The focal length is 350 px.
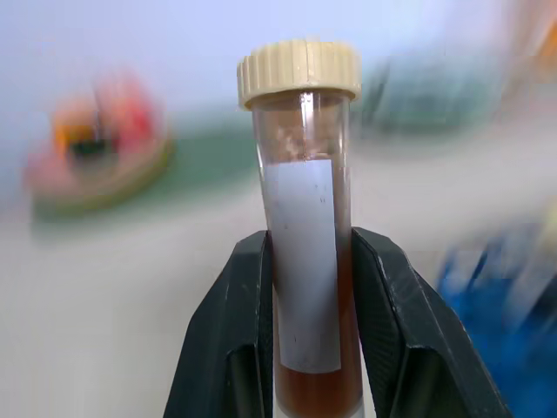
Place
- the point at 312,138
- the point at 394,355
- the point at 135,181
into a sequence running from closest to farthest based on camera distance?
the point at 394,355 → the point at 312,138 → the point at 135,181

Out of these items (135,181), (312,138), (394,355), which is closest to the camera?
(394,355)

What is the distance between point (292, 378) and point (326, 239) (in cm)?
4.0

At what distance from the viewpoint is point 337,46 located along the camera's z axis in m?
0.079

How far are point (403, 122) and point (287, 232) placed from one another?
14.76 inches

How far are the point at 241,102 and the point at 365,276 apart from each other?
5.2 cm

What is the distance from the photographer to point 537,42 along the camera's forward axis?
1.633ft

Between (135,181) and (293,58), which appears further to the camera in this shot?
(135,181)

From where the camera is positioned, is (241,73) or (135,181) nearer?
(241,73)

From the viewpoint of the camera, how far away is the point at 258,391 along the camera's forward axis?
6.3 cm

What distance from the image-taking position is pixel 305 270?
85 mm

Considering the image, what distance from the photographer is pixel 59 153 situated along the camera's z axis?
454 millimetres

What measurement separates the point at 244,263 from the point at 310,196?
22mm

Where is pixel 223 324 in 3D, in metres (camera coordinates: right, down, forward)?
(-0.010, 0.021, 0.062)

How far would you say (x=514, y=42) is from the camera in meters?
0.505

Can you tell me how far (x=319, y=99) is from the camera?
0.081 meters

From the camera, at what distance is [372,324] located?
0.246ft

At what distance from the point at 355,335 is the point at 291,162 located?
0.161 ft

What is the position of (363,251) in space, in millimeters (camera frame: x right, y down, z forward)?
(20, 10, 83)

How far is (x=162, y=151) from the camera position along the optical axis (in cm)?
41.8

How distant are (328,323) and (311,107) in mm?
53

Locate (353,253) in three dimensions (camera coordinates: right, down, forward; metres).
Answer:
(0.019, 0.011, 0.089)

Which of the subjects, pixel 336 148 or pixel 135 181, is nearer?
pixel 336 148
